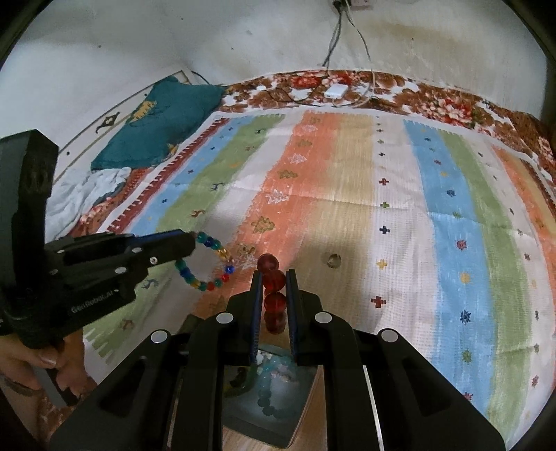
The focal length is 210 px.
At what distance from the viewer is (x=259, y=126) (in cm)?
61.3

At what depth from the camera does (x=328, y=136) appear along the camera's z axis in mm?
503

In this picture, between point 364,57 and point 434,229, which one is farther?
point 364,57

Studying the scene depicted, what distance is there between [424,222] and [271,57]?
100.9cm

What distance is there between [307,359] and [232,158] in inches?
20.30

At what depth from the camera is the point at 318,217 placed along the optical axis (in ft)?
1.111

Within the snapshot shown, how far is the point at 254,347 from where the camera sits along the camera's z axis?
2.69 inches

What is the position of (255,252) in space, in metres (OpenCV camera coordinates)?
(-0.032, 0.037, 0.316)

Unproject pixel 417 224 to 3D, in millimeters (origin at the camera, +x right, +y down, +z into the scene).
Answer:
(220, -4, 285)

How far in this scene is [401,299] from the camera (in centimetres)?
22.2

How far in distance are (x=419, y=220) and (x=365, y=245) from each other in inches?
4.33

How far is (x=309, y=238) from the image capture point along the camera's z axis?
1.036 ft

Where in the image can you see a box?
[295,421]

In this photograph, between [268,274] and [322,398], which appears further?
[322,398]

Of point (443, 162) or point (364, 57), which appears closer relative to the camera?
point (443, 162)

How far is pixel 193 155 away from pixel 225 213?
1.045 ft

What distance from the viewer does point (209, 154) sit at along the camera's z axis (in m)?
0.558

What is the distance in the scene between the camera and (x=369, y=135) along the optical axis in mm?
479

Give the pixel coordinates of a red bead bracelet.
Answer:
(275,288)
